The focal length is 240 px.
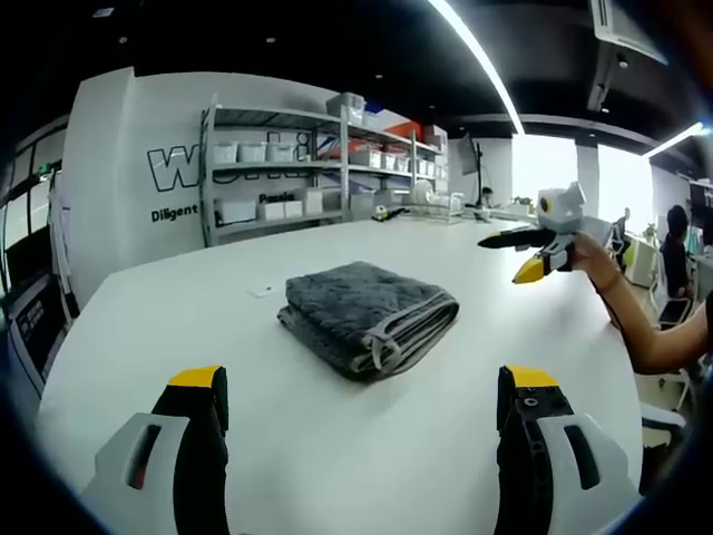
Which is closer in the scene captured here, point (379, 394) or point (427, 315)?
point (379, 394)

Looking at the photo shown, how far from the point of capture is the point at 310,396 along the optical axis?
0.604ft

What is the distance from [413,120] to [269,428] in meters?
5.510

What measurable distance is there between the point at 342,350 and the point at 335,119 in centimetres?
277.4

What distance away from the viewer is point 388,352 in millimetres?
208

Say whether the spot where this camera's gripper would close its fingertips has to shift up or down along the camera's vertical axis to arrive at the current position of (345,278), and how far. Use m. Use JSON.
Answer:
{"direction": "up", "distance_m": 0.037}

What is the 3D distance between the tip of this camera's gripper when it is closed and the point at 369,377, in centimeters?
10.0

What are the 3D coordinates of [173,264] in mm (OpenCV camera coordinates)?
(-626, -11, 603)

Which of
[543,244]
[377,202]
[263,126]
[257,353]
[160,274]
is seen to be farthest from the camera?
[377,202]

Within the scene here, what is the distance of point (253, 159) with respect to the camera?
1955mm

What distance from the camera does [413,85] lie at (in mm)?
2948

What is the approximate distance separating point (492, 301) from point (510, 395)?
1.033 ft

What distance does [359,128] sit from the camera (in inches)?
105.86

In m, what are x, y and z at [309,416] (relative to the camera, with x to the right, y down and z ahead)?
(-0.043, 0.121, 0.162)

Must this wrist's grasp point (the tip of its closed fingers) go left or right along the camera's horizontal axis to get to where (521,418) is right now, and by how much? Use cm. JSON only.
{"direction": "right", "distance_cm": 5.9}

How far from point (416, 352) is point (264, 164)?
227.6cm

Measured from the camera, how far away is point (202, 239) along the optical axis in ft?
6.743

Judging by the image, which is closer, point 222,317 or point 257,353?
point 257,353

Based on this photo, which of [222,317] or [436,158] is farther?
[436,158]

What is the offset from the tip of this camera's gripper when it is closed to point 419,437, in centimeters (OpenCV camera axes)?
(4.6, 7.6, 1.5)

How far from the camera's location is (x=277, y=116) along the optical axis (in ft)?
6.538

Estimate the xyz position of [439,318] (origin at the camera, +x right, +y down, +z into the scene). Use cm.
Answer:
(9.5, 6.1, 27.3)

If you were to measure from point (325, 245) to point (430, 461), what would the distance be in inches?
27.95

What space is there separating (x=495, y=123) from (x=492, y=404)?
6.505 metres

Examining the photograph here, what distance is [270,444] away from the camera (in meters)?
0.130

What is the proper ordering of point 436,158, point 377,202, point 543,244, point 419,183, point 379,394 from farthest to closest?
1. point 436,158
2. point 377,202
3. point 419,183
4. point 543,244
5. point 379,394

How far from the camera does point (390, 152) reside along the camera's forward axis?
3.884 metres
